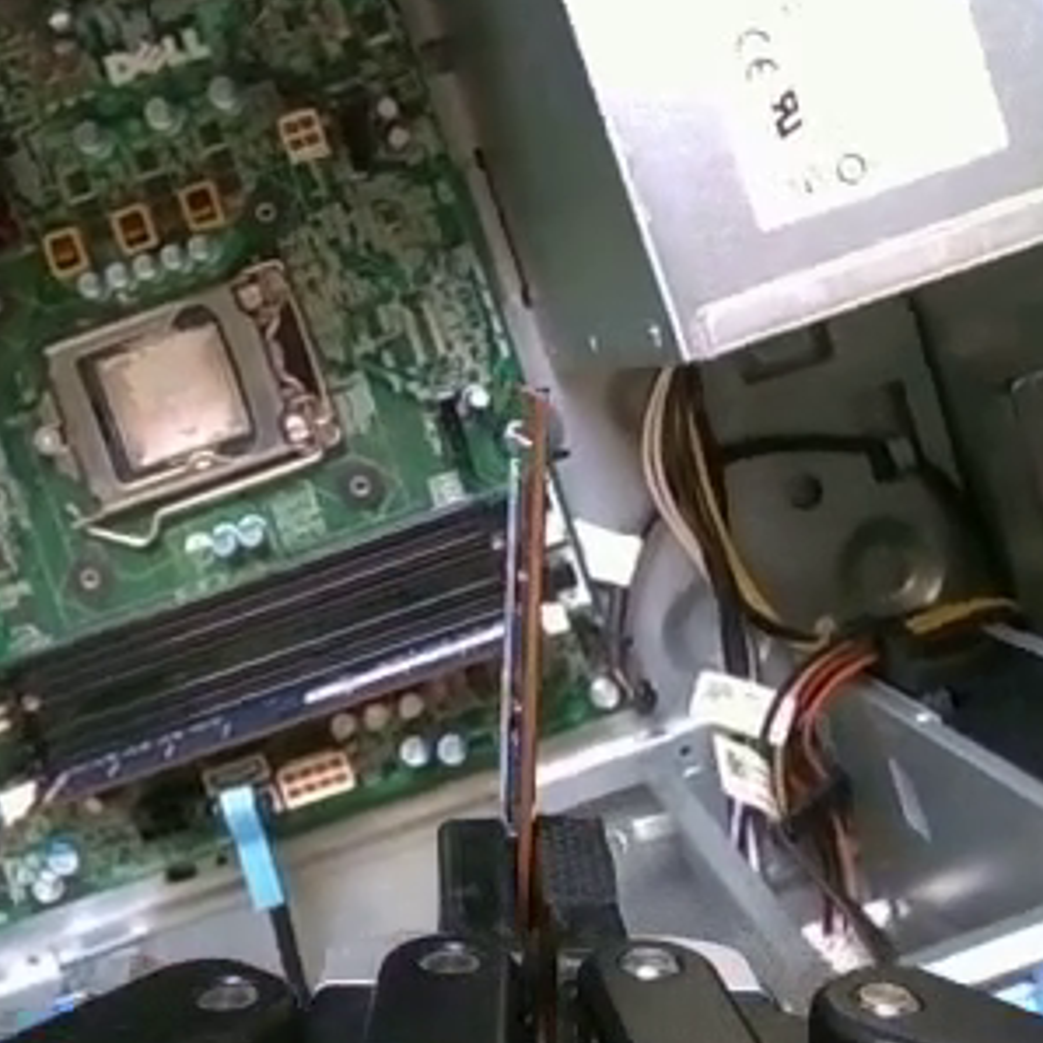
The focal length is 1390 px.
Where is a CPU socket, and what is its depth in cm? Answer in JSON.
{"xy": [194, 400], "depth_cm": 35.7}
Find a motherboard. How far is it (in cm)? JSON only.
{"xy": [26, 383], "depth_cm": 36.0}
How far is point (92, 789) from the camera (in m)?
0.347
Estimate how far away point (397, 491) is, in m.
0.367
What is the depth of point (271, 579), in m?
0.361
